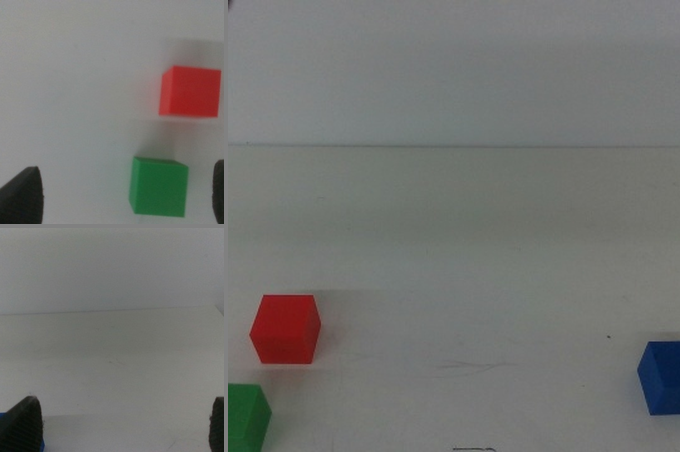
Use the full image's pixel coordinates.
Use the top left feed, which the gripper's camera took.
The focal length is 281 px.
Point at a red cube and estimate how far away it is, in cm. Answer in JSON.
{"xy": [190, 91], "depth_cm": 28.2}
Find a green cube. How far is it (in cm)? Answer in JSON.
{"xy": [158, 186], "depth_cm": 27.1}
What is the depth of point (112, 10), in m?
0.336
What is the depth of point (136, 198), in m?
0.271
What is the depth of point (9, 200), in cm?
8.8
